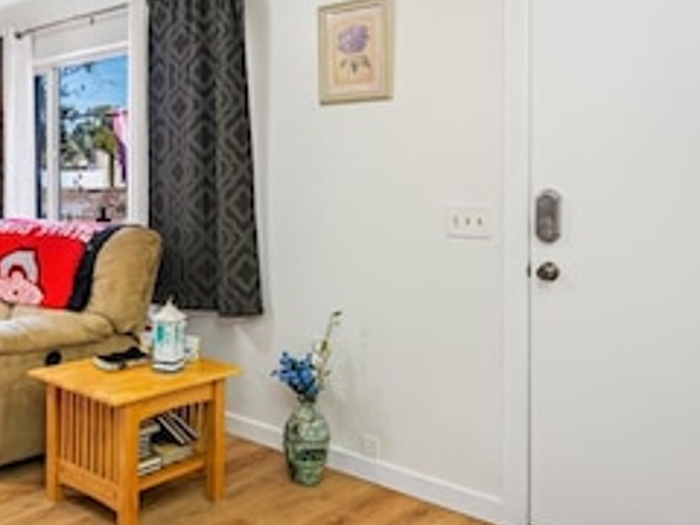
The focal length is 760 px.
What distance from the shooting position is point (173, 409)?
2.77 metres

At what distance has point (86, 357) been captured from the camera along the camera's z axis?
3.13 metres

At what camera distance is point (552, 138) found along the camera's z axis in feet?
8.34

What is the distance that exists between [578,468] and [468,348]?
0.48 m

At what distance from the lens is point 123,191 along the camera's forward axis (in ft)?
13.1

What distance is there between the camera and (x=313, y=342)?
3.15 m

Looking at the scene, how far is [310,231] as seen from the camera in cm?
313

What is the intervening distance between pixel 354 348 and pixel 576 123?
1.16 m

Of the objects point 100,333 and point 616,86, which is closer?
point 616,86

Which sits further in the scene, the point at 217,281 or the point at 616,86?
the point at 217,281

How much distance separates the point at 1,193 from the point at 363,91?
8.94 ft

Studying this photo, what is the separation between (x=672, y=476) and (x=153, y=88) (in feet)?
8.43

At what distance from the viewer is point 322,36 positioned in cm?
299

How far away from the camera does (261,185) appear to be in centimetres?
325

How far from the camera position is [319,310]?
313cm

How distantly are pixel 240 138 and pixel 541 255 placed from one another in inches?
51.7

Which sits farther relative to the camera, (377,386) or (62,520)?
(377,386)

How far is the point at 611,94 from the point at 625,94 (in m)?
0.04

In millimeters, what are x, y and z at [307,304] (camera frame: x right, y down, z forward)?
(-206, 163, 3164)

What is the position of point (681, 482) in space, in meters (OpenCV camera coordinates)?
(0.90, 0.61, 2.46)

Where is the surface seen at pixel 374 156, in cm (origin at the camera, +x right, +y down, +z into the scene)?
(7, -41, 292)
